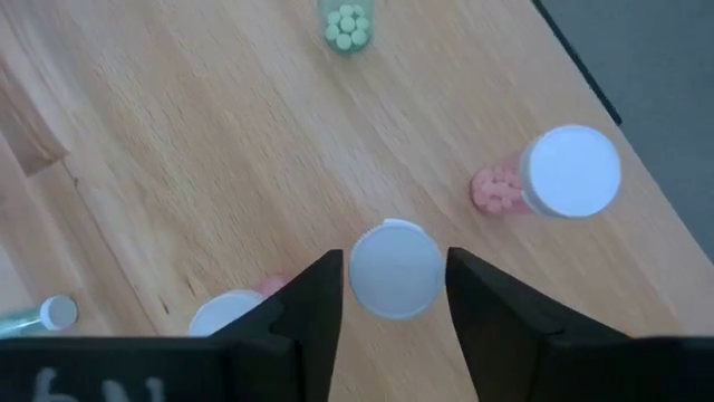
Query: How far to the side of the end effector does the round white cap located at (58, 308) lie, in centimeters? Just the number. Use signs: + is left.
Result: 25.2
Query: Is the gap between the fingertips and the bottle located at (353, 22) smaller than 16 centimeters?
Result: yes
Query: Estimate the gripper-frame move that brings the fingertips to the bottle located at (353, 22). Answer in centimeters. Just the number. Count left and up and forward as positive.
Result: 1.5, 7.4, 8.0
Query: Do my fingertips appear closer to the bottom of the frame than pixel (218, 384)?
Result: no
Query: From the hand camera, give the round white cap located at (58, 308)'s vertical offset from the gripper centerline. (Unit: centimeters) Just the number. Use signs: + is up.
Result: -12.2
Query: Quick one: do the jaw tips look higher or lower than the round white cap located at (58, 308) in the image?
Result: higher
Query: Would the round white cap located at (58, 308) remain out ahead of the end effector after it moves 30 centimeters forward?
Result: no
